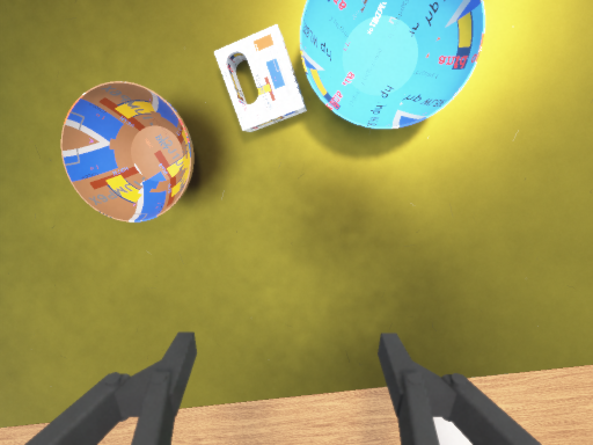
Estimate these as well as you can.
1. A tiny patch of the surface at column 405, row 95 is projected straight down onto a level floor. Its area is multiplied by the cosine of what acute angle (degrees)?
50
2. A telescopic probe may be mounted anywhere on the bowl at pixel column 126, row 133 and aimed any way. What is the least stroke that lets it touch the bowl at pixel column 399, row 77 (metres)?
0.094
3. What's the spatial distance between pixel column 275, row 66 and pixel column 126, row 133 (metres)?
0.142
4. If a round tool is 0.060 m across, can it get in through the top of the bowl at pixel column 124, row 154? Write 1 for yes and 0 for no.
1
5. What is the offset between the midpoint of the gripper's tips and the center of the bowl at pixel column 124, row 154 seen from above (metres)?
0.157
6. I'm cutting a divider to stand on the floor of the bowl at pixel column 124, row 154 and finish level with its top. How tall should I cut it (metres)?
0.046
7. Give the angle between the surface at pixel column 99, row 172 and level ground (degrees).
59
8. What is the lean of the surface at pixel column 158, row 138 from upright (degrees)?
90
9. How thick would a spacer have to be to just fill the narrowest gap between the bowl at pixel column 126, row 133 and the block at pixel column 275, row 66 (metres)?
0.039
